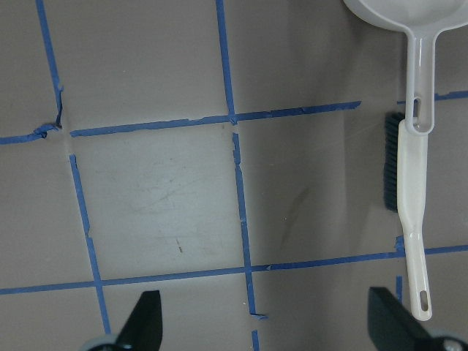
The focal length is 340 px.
To grasp the handle @ (421, 45), what opening width is needed?
(a) 3.2 centimetres (b) 1.6 centimetres (c) 0.8 centimetres (d) 0.4 centimetres
a

Tell me the actual length of the handle @ (421, 45).
(a) 2.6 centimetres (b) 11.9 centimetres (c) 5.6 centimetres
b

